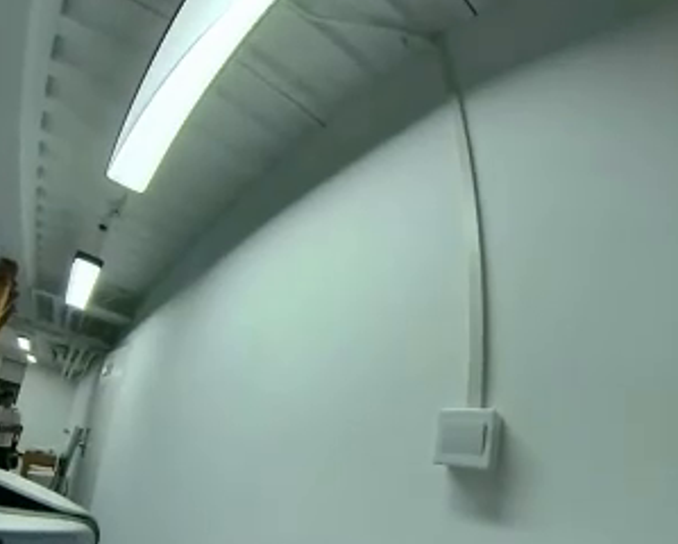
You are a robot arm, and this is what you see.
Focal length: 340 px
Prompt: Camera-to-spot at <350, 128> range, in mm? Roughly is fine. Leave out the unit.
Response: 1295

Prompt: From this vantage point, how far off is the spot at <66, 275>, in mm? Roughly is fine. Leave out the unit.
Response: 2858

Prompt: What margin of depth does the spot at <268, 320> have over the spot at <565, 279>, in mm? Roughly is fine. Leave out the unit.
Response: 585

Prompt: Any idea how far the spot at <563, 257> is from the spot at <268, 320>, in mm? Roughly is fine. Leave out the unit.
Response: 829

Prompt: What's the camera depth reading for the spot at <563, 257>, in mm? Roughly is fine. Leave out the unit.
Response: 530

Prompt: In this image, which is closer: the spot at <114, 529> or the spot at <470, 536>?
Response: spot at <470, 536>

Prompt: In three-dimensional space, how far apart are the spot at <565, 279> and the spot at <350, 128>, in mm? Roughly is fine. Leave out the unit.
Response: 984

